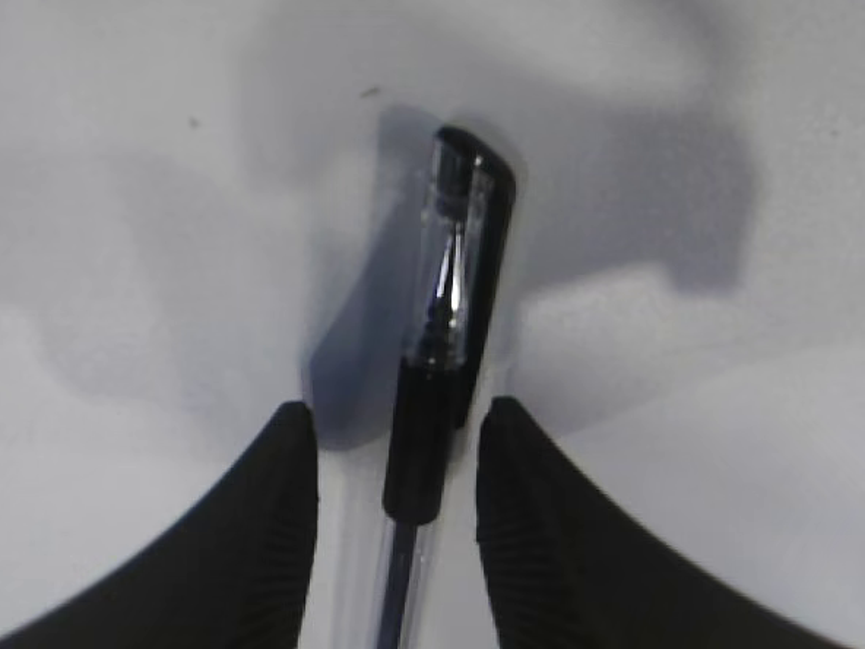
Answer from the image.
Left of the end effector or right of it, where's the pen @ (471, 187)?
right
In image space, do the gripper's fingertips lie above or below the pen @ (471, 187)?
below
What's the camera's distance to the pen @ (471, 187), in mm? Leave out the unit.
101
